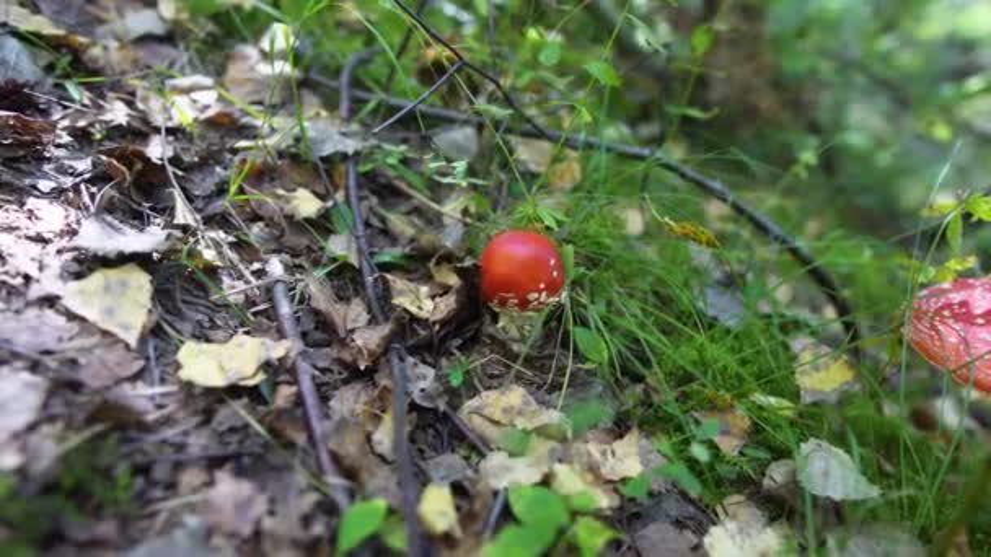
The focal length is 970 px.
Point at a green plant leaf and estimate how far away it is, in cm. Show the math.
Location: (538, 507)
Edges: (509, 494), (568, 520)
Size in pixels = sqrt((568 - 509)**2 + (520 - 494)**2) = 64 px
Real size ~ 3.3 cm
Distance from the camera = focal length * real size / size in pixels = 970 * 3.3 / 64 = 50.0 cm
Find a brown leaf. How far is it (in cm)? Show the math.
Location: (233, 505)
Edges: (214, 474), (253, 531)
Size in pixels = sqrt((253 - 214)**2 + (531 - 474)**2) = 69 px
Real size ~ 3.4 cm
Distance from the camera = focal length * real size / size in pixels = 970 * 3.4 / 69 = 47.8 cm
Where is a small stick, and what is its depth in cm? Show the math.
Location: (305, 385)
Edges: (273, 258), (341, 508)
Size in pixels = sqrt((341 - 273)**2 + (508 - 258)**2) = 259 px
Real size ~ 14.4 cm
Distance from the camera = focal length * real size / size in pixels = 970 * 14.4 / 259 = 53.9 cm
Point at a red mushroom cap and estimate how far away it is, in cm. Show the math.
Location: (520, 271)
Edges: (480, 264), (563, 276)
Size in pixels = sqrt((563 - 480)**2 + (276 - 264)**2) = 84 px
Real size ~ 5.3 cm
Distance from the camera = focal length * real size / size in pixels = 970 * 5.3 / 84 = 61.2 cm
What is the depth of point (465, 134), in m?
0.815
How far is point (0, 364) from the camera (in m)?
0.492
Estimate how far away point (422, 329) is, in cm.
63.1
